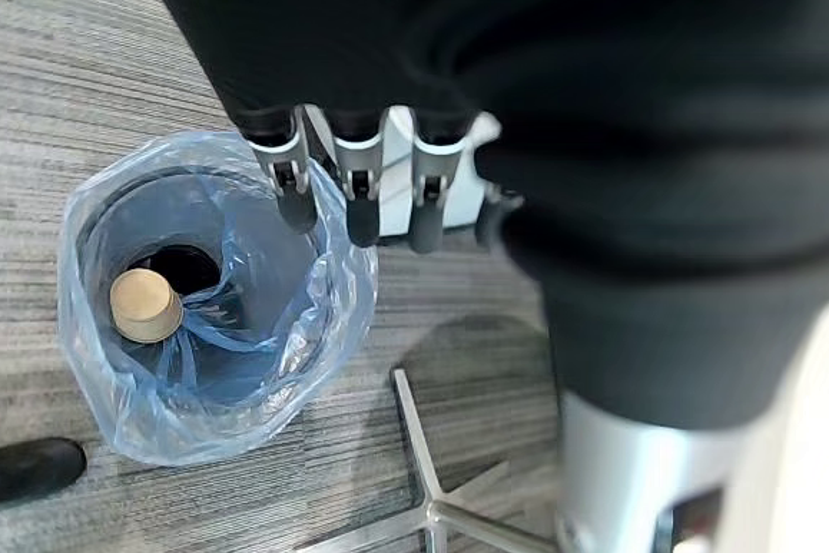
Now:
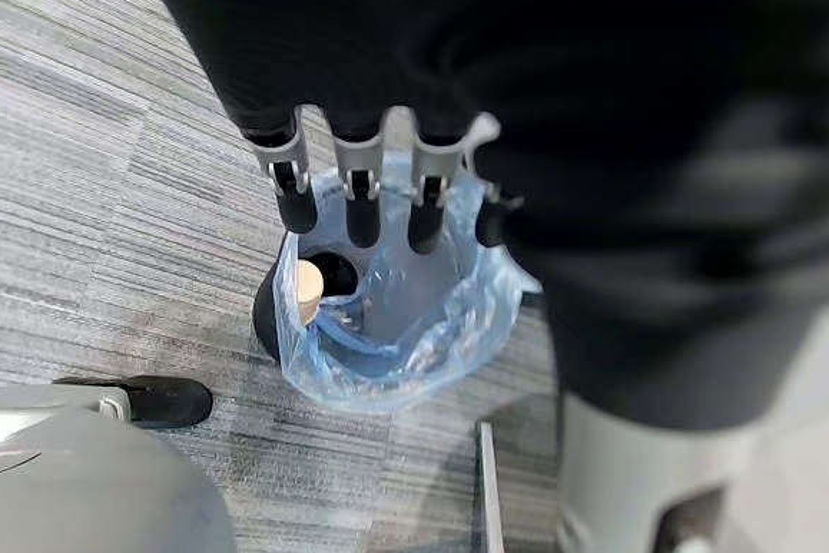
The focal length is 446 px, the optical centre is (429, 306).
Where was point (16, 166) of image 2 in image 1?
out of view
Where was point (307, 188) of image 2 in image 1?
on the gripper
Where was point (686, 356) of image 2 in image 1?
on the gripper
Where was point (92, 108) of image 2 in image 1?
out of view
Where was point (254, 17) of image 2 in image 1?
on the gripper
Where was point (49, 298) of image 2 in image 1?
out of view
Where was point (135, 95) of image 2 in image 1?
out of view
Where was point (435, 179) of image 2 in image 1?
on the gripper
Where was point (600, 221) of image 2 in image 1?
on the gripper
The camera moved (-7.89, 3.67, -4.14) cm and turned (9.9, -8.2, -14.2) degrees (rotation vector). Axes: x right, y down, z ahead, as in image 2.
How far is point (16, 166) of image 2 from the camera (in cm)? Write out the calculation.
In image 1: out of view, so can't triangulate
Depth by eye ≈ 51.7 cm
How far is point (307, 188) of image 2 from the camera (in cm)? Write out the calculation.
In image 1: it moves with the camera, so can't triangulate
Depth by eye ≈ 16.2 cm
